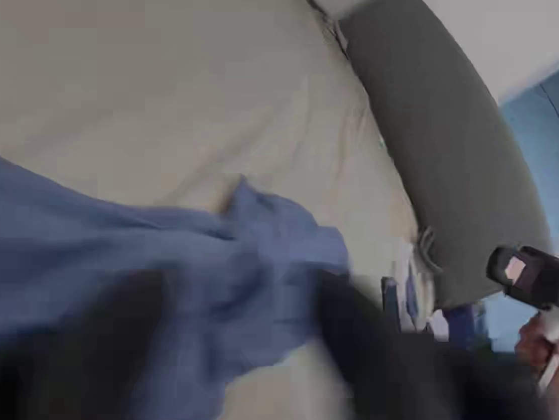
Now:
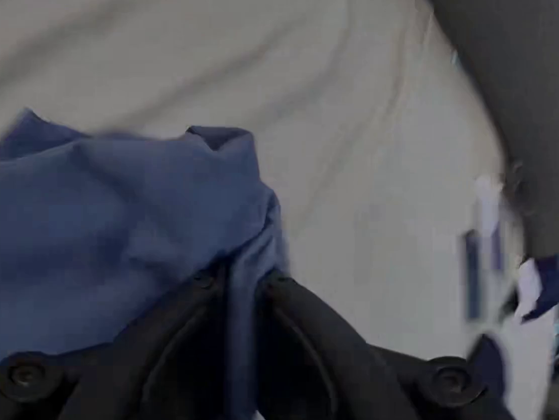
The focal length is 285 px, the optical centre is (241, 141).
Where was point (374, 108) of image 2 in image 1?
[328, 178]
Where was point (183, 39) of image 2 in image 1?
[228, 117]
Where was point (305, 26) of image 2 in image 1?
[289, 115]
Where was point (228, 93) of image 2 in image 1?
[254, 159]
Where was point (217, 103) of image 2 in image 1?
[249, 165]
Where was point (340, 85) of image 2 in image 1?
[309, 161]
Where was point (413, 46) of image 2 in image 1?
[352, 132]
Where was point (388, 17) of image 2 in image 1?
[337, 107]
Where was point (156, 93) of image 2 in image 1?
[219, 153]
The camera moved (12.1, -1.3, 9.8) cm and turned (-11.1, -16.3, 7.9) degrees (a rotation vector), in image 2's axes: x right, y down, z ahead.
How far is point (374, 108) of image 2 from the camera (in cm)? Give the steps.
Same point in image 1: (328, 178)
Lens distortion: too large to triangulate
Depth ≈ 32.8 cm
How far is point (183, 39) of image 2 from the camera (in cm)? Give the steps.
Same point in image 1: (228, 117)
Lens distortion: too large to triangulate
Depth ≈ 22.8 cm
